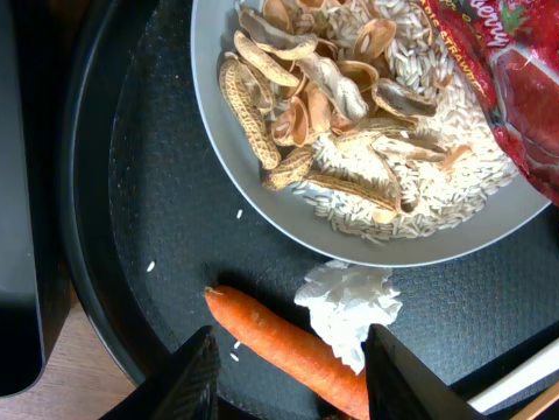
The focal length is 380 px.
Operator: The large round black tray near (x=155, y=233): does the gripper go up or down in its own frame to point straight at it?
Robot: down
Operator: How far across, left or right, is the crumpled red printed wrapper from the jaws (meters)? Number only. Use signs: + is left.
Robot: -0.097
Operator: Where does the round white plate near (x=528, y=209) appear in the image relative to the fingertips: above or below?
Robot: above
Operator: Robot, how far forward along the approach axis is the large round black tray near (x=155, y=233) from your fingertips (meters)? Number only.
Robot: 0.095
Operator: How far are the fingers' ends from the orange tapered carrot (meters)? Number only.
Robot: 0.107
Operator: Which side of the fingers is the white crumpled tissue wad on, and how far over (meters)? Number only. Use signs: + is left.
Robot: -0.027
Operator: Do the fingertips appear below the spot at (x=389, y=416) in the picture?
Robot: no
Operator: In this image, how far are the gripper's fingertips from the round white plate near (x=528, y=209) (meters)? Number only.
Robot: 0.148
